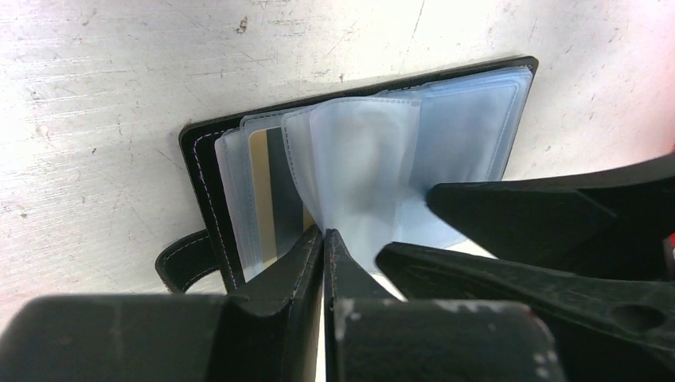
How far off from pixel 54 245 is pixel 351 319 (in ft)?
0.38

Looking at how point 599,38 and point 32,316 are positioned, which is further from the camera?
point 599,38

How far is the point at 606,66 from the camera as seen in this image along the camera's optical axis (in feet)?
0.66

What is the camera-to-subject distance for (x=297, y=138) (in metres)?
0.12

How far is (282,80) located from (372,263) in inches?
3.97

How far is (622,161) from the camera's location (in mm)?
290

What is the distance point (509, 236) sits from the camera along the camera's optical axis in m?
0.15

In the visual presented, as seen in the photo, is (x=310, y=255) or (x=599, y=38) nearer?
(x=310, y=255)

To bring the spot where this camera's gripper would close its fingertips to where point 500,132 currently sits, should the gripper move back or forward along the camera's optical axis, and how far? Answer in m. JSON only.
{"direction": "forward", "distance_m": 0.021}

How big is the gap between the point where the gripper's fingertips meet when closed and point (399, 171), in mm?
44

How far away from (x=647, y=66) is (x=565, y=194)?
168 millimetres

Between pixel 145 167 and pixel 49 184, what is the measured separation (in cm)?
2.5

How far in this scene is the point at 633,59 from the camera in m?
0.21

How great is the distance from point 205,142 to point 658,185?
15.4 centimetres

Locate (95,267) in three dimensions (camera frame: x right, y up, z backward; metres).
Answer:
(-0.083, -0.025, -0.117)

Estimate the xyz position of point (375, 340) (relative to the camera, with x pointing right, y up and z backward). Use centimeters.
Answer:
(0.4, -1.3, -3.0)

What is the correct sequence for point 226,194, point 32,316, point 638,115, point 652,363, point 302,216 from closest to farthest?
point 32,316
point 652,363
point 226,194
point 302,216
point 638,115

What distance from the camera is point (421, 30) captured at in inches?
5.05

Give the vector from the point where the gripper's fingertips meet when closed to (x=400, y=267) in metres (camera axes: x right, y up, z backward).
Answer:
(0.030, -0.010, 0.019)

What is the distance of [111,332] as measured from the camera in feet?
0.10

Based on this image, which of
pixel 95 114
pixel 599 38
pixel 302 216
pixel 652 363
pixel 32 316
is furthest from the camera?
pixel 599 38

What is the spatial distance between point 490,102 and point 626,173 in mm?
60

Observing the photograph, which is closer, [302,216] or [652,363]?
[652,363]

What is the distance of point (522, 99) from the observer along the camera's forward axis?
16.7cm

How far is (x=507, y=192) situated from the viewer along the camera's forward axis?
0.480ft

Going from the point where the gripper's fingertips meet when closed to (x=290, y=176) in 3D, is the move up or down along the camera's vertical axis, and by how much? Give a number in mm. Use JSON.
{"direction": "up", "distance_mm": 24}

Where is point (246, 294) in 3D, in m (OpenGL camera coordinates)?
(-0.020, -0.022, -0.078)
